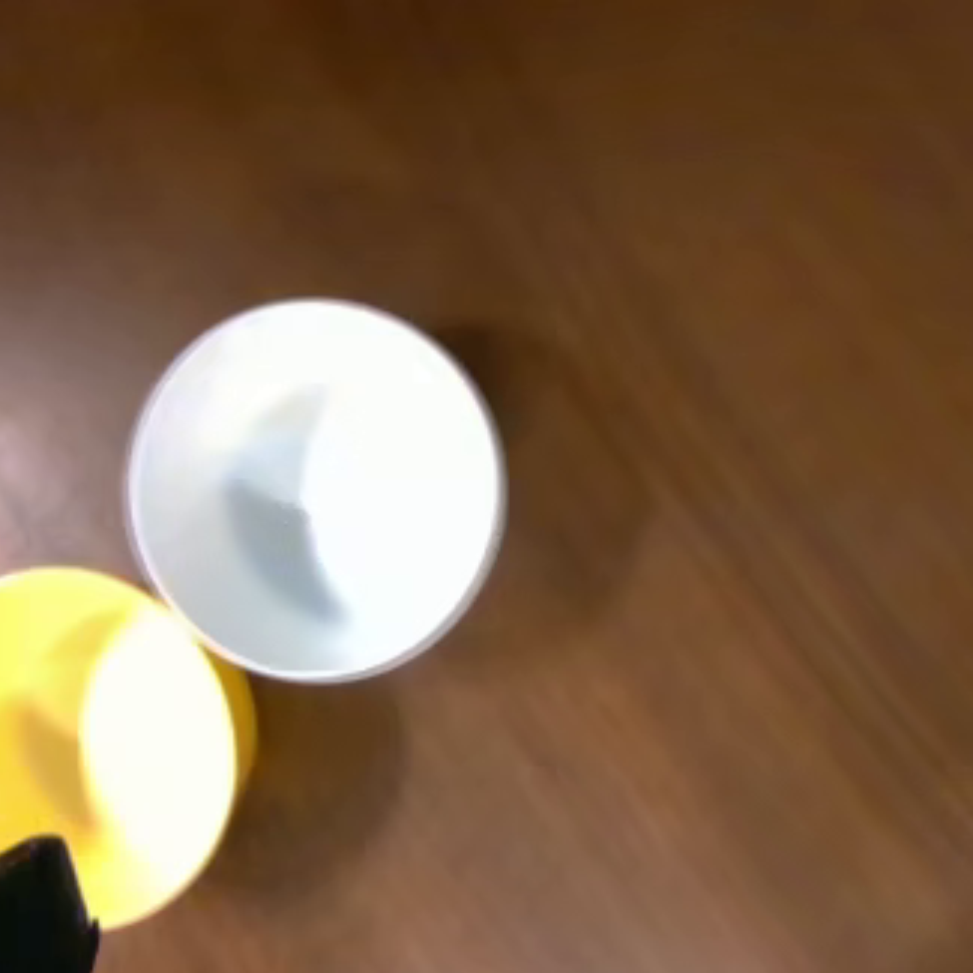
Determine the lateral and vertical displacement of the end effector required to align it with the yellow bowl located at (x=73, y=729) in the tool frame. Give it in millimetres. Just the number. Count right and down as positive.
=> -183, 151
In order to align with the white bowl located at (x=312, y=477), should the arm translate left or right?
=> left
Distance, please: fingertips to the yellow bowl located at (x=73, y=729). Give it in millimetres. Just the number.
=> 327
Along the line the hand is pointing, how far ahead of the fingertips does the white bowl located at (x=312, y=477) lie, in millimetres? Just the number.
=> 254
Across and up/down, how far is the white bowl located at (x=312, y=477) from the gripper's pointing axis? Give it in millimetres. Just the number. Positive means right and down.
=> -89, 61
